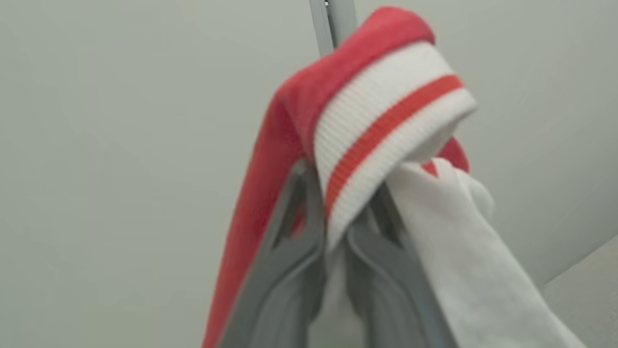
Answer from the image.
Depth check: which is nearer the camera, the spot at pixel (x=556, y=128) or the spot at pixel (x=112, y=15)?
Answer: The spot at pixel (x=112, y=15).
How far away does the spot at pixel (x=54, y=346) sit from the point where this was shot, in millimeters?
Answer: 581 millimetres.
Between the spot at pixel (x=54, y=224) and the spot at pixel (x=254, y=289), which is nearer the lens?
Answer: The spot at pixel (x=254, y=289).
